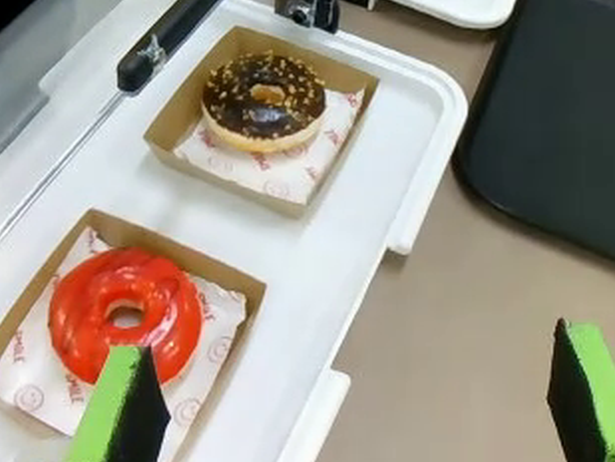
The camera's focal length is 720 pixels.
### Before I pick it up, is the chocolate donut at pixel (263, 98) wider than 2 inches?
yes

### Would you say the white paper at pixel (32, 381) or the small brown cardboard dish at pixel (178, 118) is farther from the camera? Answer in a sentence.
The farther one is the small brown cardboard dish.

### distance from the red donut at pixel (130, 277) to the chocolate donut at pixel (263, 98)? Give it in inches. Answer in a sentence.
It comes to 7.2 inches.

